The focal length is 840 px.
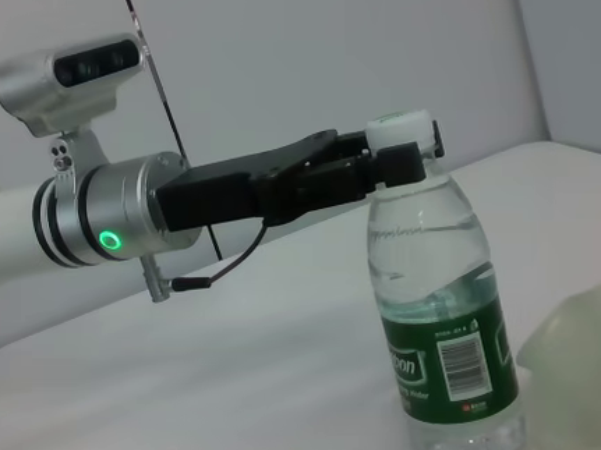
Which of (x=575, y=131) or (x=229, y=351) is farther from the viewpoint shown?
(x=575, y=131)

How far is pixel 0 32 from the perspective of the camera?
0.72m

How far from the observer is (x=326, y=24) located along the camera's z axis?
31.69 inches

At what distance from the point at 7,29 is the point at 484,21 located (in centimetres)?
45.2

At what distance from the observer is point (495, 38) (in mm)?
849

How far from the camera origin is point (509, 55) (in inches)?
33.74

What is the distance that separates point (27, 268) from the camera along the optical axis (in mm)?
495

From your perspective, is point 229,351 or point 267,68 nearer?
point 229,351

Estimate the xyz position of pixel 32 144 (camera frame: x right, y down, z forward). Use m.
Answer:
(-0.241, -0.073, 0.751)

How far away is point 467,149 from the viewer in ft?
2.89

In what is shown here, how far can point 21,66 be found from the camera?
43.5 centimetres

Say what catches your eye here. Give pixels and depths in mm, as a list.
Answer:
- bottle (445,325): 393 mm

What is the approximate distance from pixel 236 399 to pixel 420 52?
1.394 ft

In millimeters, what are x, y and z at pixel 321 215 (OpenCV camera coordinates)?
(21, -10, 865)

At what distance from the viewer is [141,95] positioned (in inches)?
30.70

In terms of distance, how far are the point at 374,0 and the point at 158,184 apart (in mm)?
429

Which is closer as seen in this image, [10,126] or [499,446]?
[499,446]

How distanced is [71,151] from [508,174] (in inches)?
18.69
